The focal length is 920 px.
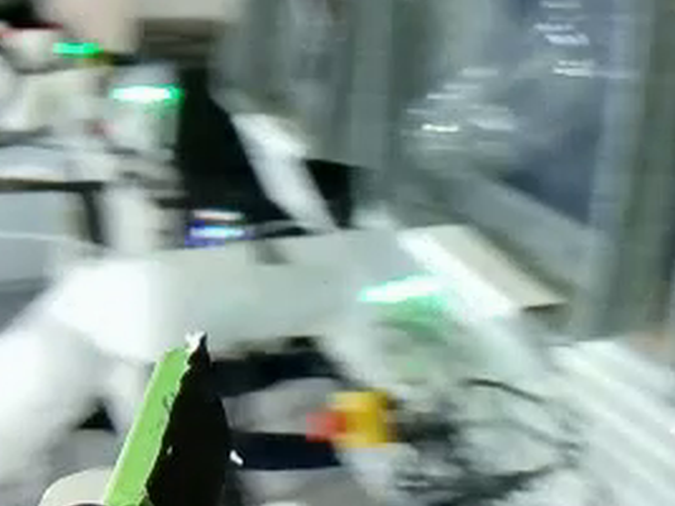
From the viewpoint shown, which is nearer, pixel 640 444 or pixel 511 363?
pixel 640 444

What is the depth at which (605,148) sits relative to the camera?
58.3cm

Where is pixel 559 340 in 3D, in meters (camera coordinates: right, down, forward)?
(0.126, 0.051, 0.515)

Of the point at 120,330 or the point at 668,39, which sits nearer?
the point at 668,39

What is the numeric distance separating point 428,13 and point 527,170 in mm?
144

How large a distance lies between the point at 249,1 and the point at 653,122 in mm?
618

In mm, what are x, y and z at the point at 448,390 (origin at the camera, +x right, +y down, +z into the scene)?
(123, 156, 1027)

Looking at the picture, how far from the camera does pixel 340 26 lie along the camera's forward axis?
735mm

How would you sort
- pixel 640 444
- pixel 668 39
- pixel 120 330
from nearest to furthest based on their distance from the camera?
1. pixel 668 39
2. pixel 640 444
3. pixel 120 330

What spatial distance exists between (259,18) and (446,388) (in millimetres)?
459

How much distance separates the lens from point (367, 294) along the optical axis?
1.02m

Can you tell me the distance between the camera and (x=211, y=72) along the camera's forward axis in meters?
2.02

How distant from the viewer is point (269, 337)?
1005 mm

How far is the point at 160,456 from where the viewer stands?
0.12 m

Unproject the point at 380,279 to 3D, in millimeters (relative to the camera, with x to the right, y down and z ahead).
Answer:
(47, 30, 1028)

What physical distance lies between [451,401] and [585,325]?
1.814 feet

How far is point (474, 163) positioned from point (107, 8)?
1.55 m

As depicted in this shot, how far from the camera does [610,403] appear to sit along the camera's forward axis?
0.81 meters

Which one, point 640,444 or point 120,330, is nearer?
point 640,444

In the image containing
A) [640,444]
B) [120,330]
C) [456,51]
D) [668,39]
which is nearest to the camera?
[668,39]

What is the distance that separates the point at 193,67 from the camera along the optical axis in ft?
6.61

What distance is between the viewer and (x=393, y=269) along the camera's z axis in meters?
1.04

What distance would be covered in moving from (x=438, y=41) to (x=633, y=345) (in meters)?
0.30
